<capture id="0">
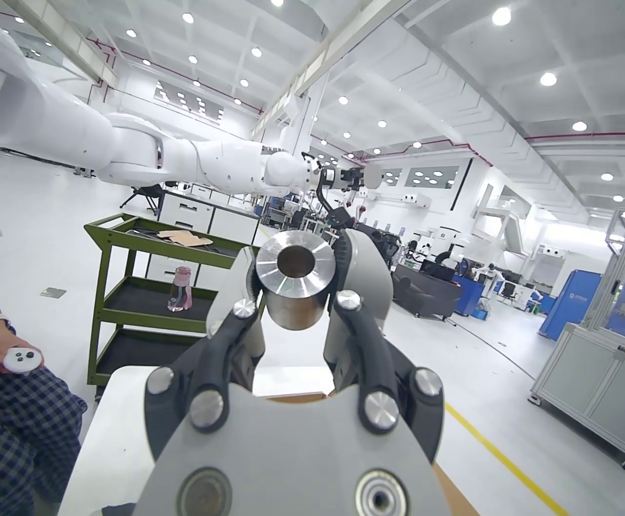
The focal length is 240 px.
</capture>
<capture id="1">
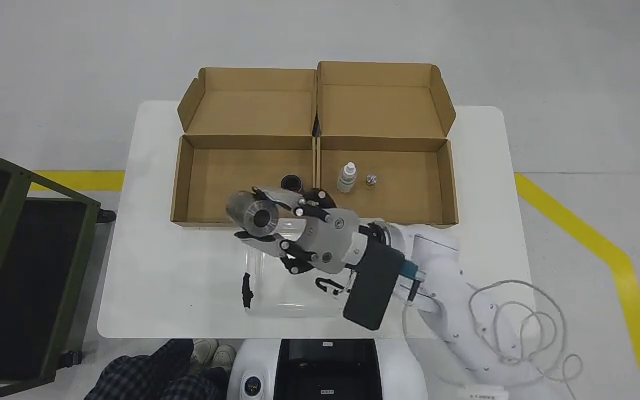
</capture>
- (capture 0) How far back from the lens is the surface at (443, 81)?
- 279 cm
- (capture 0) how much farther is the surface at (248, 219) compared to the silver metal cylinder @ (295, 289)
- 177 cm
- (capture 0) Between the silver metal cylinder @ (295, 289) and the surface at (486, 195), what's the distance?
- 600 cm
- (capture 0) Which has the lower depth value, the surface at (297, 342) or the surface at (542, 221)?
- the surface at (297, 342)
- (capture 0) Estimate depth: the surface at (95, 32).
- 481 cm
